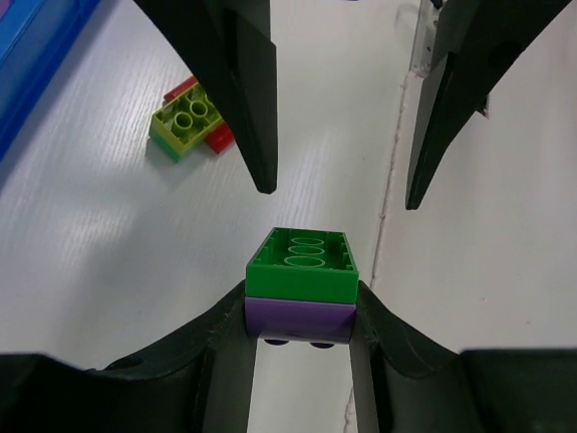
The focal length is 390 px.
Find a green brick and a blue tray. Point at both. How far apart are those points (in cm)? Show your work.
Green brick: pixel (320, 280), depth ≈ 11.1 cm
Blue tray: pixel (37, 30), depth ≈ 23.6 cm
Gap across the image ≈ 22.1 cm
Depth gap = 23.6 - 11.1 = 12.5 cm
Distance = sqrt(gap across the image^2 + depth gap^2) = sqrt(22.1^2 + 12.5^2) = 25.4 cm
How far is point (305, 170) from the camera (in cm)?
37.8
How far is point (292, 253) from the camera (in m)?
0.140
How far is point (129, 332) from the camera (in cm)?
29.0
